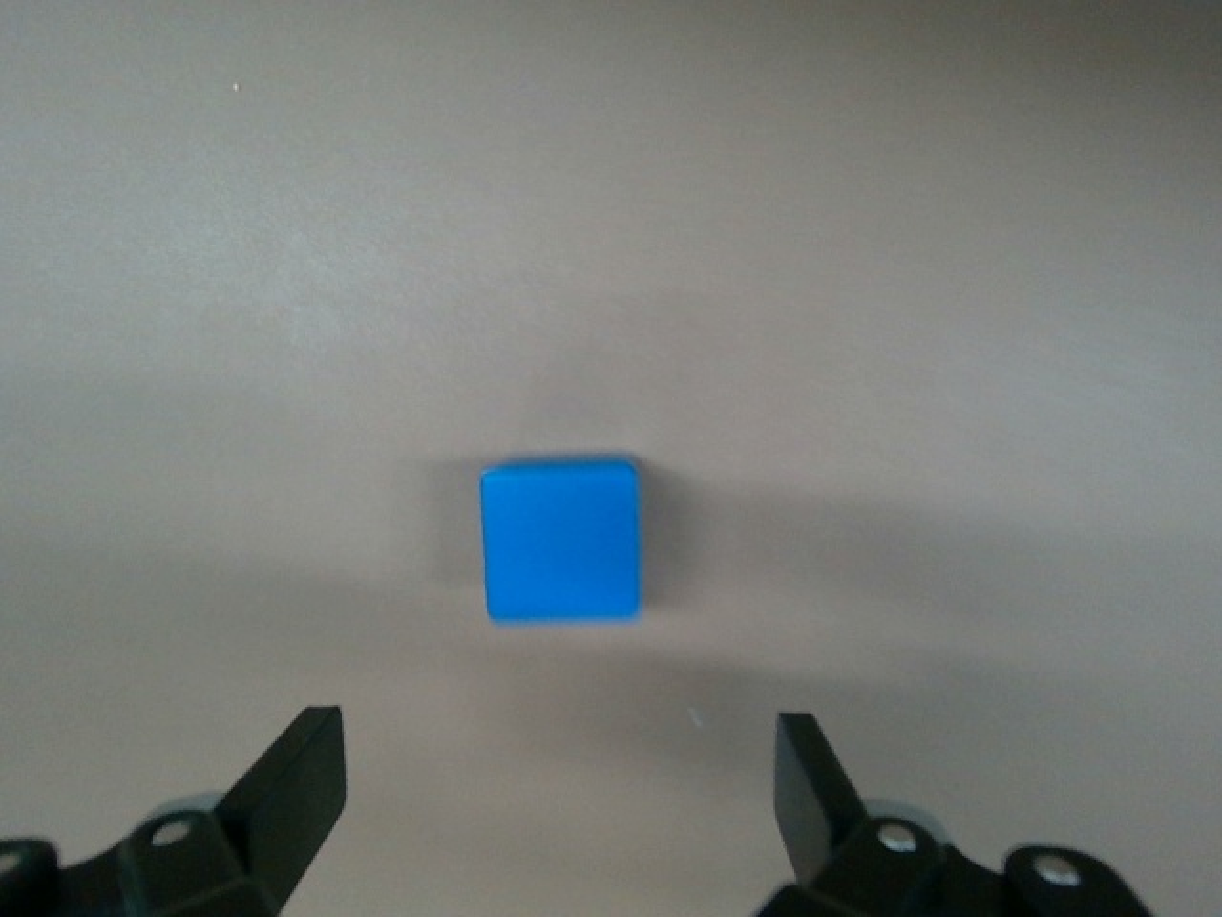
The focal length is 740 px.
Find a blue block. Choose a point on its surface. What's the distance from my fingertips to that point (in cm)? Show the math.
Where the fingertips would meet: at (567, 730), depth: about 16.4 cm
Blue block: at (562, 520), depth: about 22.8 cm
Ahead = object depth - fingertip depth = 22.8 - 16.4 = 6.4 cm
Right of the fingertips: about -0.6 cm
Down from the fingertips: about -4.2 cm
Distance = sqrt(ahead^2 + right^2 + down^2) = sqrt(6.4^2 + (-0.6)^2 + (-4.2)^2) = 7.7 cm
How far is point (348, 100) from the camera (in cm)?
26.9
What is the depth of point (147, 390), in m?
0.280
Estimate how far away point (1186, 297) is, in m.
0.276
